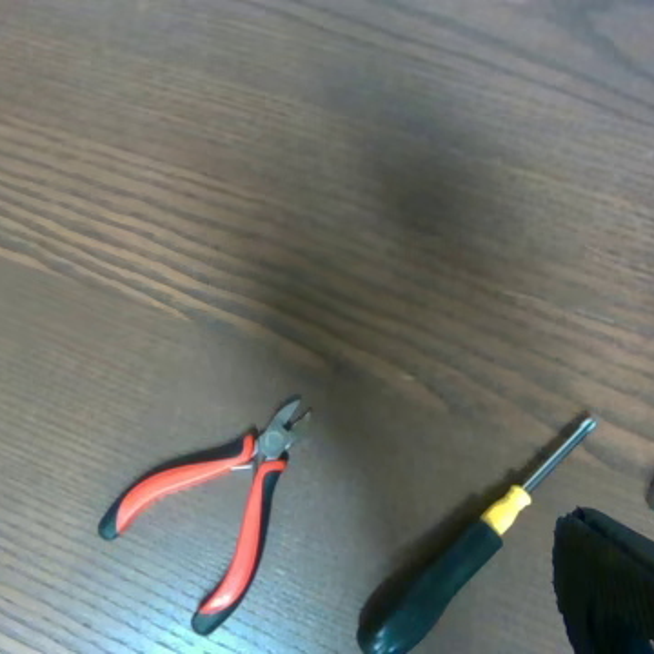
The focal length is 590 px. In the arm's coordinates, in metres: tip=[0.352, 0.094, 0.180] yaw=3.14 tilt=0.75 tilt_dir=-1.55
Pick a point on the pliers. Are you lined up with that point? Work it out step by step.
Pliers: at (255, 453)
Going straight down, the gripper lands at: (277, 516)
Error right in the picture ≈ -0.010 m
Error up in the picture ≈ 0.028 m
Picture right, in the arm's axes = (cos(yaw), sin(yaw)) = (cos(3.14), sin(3.14)) = (-1.000, 0.002)
Picture up, in the arm's axes = (-sin(yaw), cos(yaw)) = (-0.002, -1.000)
Move = error right × picture right + error up × picture up = -0.010 × (-1.000, 0.002) + 0.028 × (-0.002, -1.000) = (0.010, -0.028) m
Goal = tip + move = (0.352, 0.094) + (0.010, -0.028) = (0.362, 0.066) m
Length of the move = √(0.010² + (-0.028)²) = 0.030 m
Lined up (within 0.02 m)? 0.030 ≥ 0.02, so no
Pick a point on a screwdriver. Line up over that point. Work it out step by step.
Screwdriver: at (407, 618)
Going straight down, the gripper lands at: (277, 516)
Error right in the picture ≈ 0.056 m
Error up in the picture ≈ -0.042 m
Picture right, in the arm's axes = (cos(yaw), sin(yaw)) = (cos(3.14), sin(3.14)) = (-1.000, 0.002)
Picture up, in the arm's axes = (-sin(yaw), cos(yaw)) = (-0.002, -1.000)
Move = error right × picture right + error up × picture up = 0.056 × (-1.000, 0.002) + (-0.042) × (-0.002, -1.000) = (-0.056, 0.042) m
Goal = tip + move = (0.352, 0.094) + (-0.056, 0.042) = (0.296, 0.136) m
Length of the move = √((-0.056)² + 0.042²) = 0.070 m
Lined up before moving (within 0.02 m)? 0.070 ≥ 0.02, so no
